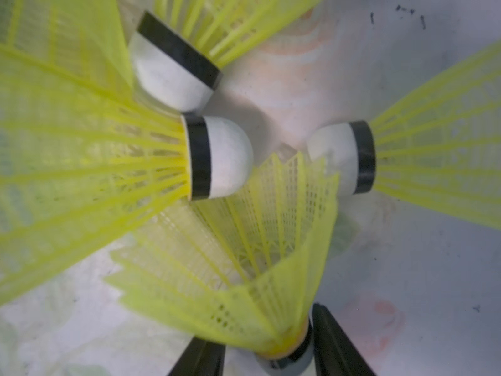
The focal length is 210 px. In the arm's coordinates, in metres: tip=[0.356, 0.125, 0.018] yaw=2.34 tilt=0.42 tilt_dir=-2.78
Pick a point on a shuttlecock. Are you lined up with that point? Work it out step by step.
Shuttlecock: at (167, 55)
Going straight down, the gripper lands at: (260, 304)
Offset right in the image ≈ -0.033 m
Offset up in the image ≈ 0.092 m
Image right, in the arm's axes = (cos(yaw), sin(yaw)) = (cos(2.34), sin(2.34)) = (-0.696, 0.718)
Image up, in the arm's axes = (-sin(yaw), cos(yaw)) = (-0.718, -0.696)
Move = offset right * image right + offset up * image up = -0.033 * (-0.696, 0.718) + 0.092 * (-0.718, -0.696) = (-0.043, -0.088) m
Target = tip + move = (0.356, 0.125) + (-0.043, -0.088) = (0.313, 0.037) m
Distance to move = sqrt((-0.043)^2 + (-0.088)^2) = 0.098 m
Lined up (within 0.02 m)? 0.098 >= 0.02, so no
